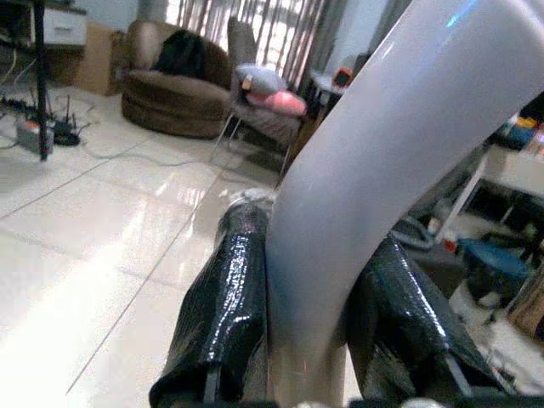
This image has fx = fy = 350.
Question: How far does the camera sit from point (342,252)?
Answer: 2.5 in

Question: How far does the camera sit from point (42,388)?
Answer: 27.2 in

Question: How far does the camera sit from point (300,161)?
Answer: 2.8 in

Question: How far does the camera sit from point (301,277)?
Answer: 2.6 in

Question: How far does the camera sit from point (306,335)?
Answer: 2.8 in

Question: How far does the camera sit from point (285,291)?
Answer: 2.8 in

